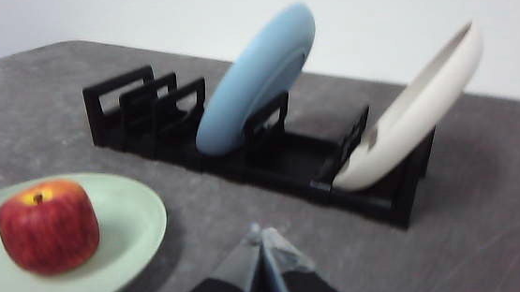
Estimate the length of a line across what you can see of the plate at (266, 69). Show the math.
Real span ~ 17.9 cm
Opposite edges: (200, 151), (311, 13)
Span in the image = sqrt((311 - 200)**2 + (151 - 13)**2) = 177 px
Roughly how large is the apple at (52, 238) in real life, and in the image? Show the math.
Real span ~ 7.4 cm
Opposite edges: (32, 186), (65, 270)
Span in the image = sqrt((65 - 32)**2 + (270 - 186)**2) = 90 px
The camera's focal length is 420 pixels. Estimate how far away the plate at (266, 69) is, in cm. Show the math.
Distance = focal length * real span / span in the image = 420 * 17.9 / 177 = 42.5 cm
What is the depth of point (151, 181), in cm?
47.7
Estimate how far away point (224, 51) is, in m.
0.878
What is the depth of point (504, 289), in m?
0.334
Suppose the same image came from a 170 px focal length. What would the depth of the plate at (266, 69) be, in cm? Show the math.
Distance = focal length * real span / span in the image = 170 * 17.9 / 177 = 17.2 cm
